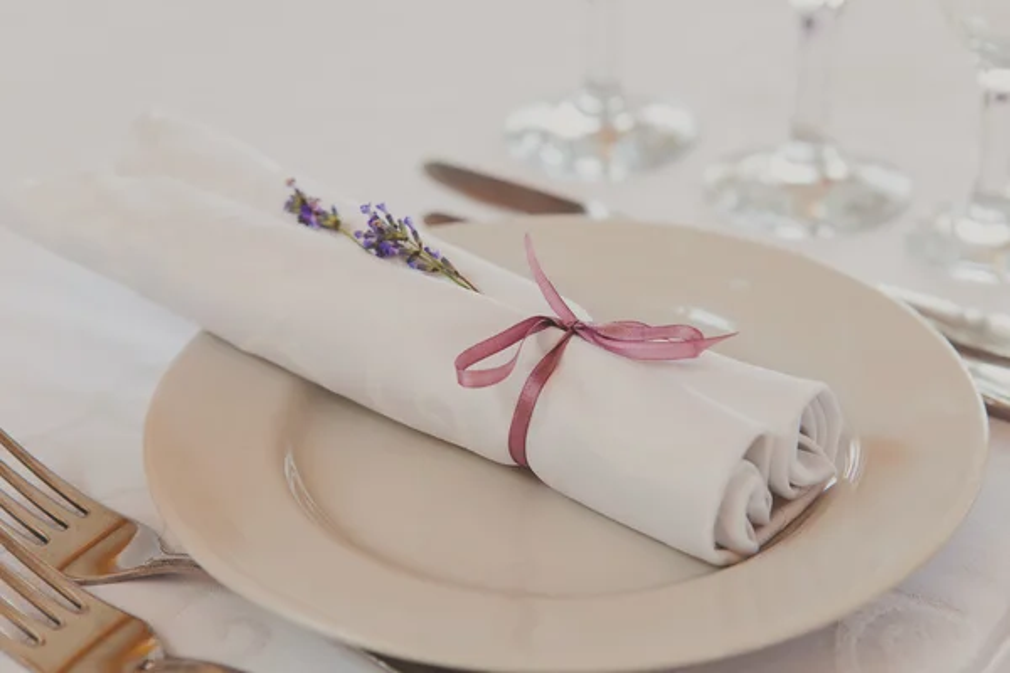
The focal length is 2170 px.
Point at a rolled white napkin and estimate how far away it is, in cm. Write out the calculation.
Location: (712, 381)
Edge pixels: (132, 128), (839, 441)
Apparent span = sqrt((839 - 132)^2 + (441 - 128)^2) = 773 px
Actual span: about 26.6 cm
Depth = focal length * actual span / apparent span = 2170 * 26.6 / 773 = 74.7 cm
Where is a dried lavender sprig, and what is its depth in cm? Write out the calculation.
Location: (377, 234)
Edge pixels: (288, 197), (477, 290)
Apparent span = sqrt((477 - 288)^2 + (290 - 197)^2) = 211 px
Actual span: about 7.3 cm
Depth = focal length * actual span / apparent span = 2170 * 7.3 / 211 = 75.1 cm
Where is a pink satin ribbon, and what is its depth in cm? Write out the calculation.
Location: (571, 325)
Edge pixels: (457, 376), (733, 335)
Apparent span = sqrt((733 - 457)^2 + (376 - 335)^2) = 279 px
Actual span: about 8.9 cm
Depth = focal length * actual span / apparent span = 2170 * 8.9 / 279 = 69.2 cm
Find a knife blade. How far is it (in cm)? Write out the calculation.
Location: (502, 190)
Edge pixels: (425, 169), (588, 212)
Apparent span = sqrt((588 - 425)^2 + (212 - 169)^2) = 169 px
Actual span: about 7.0 cm
Depth = focal length * actual span / apparent span = 2170 * 7.0 / 169 = 89.9 cm
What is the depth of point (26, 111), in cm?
102.7
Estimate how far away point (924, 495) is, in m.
0.67
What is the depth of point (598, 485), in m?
0.67
